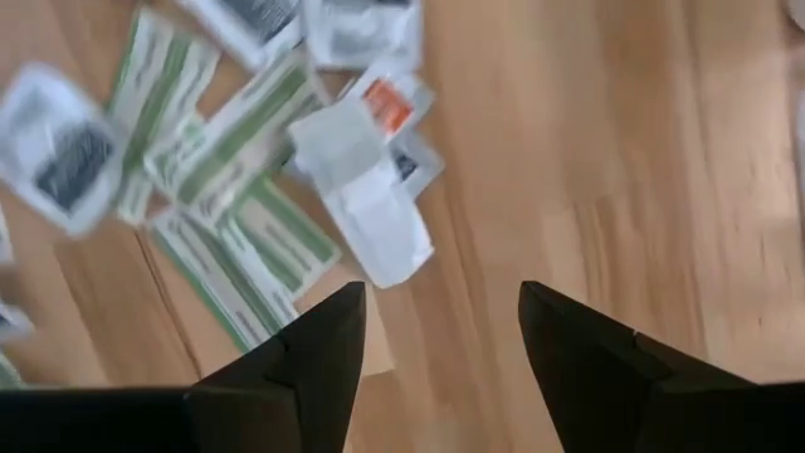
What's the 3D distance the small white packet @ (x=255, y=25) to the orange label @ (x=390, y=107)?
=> About 6.6 cm.
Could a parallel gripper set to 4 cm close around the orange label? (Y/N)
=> Y.
